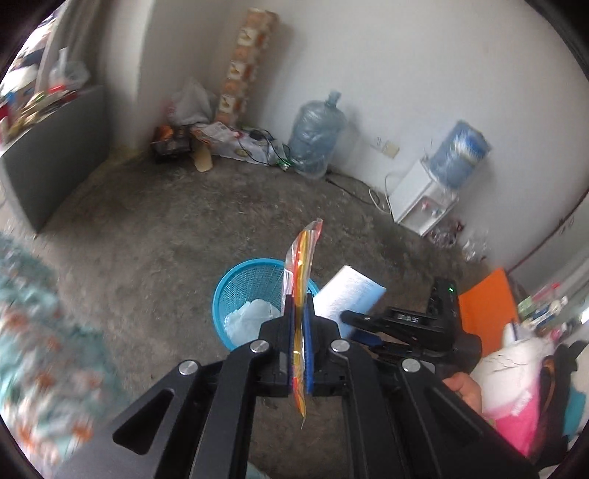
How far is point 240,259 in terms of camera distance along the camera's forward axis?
29.63 inches

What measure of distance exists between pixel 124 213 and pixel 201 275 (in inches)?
16.05

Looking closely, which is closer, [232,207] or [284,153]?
[232,207]

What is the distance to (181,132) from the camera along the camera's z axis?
2.803 ft

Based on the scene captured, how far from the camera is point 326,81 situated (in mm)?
971

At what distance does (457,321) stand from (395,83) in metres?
1.25

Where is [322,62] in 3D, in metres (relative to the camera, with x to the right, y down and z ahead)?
(0.144, -0.980, 0.888)

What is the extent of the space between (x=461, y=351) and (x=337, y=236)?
84.1 centimetres

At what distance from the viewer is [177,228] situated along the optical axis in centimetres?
72.7

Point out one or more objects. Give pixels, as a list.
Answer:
- small water dispenser [423, 195]
- thin plastic snack wrapper [302, 258]
- box [349, 294]
- empty water jug [316, 136]
- blue mesh waste basket [243, 287]
- floral bedspread [40, 350]

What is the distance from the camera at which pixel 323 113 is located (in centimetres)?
93.9

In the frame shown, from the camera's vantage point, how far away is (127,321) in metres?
0.49

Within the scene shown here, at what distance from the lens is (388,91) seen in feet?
3.08

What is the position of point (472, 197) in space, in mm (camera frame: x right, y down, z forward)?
(1256, -362, 1210)

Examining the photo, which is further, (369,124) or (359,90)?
(369,124)

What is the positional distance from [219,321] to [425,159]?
1357mm

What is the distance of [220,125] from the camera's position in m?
1.00

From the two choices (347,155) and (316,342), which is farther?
(347,155)
